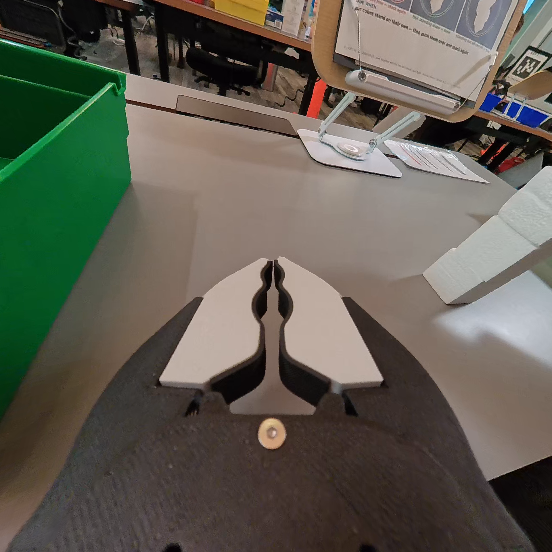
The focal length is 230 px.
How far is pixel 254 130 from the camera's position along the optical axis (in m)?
0.48

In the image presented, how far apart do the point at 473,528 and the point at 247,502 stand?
0.04m

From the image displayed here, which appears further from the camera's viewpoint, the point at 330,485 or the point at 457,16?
the point at 457,16

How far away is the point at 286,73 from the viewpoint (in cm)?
472.8

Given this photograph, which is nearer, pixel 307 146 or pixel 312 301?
pixel 312 301

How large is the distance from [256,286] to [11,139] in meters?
0.33

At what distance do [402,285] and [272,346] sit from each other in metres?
0.19

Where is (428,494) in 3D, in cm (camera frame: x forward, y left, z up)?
(4.2, -2.8, -4.0)

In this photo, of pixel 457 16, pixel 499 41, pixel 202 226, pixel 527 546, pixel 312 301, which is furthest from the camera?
pixel 499 41

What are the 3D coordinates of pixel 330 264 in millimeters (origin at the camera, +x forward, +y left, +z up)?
(273, -64, 14)

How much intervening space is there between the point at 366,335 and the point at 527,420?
25.4 cm

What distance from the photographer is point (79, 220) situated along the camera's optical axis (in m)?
0.17

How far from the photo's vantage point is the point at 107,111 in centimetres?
18.7

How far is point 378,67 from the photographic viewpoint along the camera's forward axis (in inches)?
13.76

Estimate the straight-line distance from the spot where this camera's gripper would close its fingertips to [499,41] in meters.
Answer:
0.57

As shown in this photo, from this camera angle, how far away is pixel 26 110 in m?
0.22

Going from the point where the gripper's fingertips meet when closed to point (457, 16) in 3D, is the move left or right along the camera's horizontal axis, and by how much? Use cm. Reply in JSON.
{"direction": "right", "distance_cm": 27.3}

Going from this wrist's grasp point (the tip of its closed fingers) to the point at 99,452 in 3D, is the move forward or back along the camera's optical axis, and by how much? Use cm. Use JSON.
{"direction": "back", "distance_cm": 9.4}

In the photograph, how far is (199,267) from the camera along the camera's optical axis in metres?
0.22

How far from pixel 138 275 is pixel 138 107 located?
38.9 cm

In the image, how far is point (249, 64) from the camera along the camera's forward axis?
172.4 centimetres

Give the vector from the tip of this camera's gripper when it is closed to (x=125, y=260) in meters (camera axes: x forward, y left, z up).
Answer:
(0.063, 0.133, 0.004)

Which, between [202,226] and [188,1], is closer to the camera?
[202,226]

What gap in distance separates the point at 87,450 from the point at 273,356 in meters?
0.14

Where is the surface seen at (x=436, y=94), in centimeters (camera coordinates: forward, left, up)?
(38.4, -26.6, 30.1)

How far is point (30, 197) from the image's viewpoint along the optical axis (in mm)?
117

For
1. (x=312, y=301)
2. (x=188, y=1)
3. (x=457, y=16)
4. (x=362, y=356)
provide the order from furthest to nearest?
(x=188, y=1)
(x=457, y=16)
(x=312, y=301)
(x=362, y=356)
